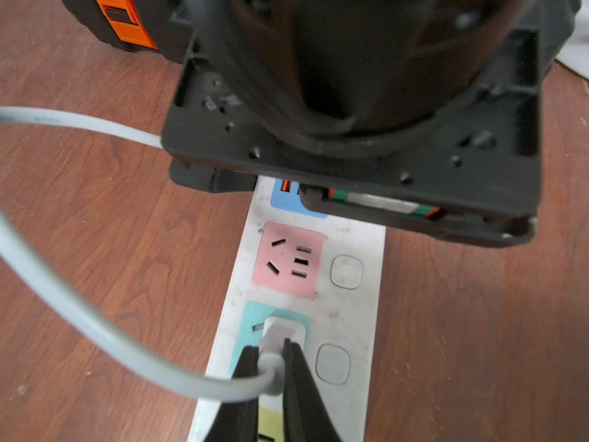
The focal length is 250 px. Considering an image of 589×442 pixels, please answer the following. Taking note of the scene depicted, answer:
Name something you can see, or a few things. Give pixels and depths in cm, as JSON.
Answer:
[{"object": "light power strip", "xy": [350, 316], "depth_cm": 12.9}]

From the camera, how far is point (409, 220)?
0.254 feet

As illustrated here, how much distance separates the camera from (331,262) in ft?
0.450

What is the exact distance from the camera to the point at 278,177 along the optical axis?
0.073 metres

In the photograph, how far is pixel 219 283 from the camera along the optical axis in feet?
0.541

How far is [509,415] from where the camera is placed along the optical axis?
0.462 feet

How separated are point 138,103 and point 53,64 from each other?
0.396 ft

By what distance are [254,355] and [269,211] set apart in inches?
3.13

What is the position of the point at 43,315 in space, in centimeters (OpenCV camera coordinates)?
(-17.4, 6.2, 16.1)

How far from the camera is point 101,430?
0.140 metres

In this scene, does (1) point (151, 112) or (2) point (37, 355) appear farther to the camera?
(1) point (151, 112)

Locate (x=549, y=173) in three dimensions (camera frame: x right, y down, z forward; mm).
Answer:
(171, -30, 183)

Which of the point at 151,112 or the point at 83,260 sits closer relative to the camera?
the point at 83,260

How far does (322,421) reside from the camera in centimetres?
6.2

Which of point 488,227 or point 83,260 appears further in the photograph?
point 83,260

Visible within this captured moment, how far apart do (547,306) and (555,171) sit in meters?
0.087

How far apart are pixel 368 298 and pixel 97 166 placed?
0.227 metres

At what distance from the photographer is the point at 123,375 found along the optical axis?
14.9 cm
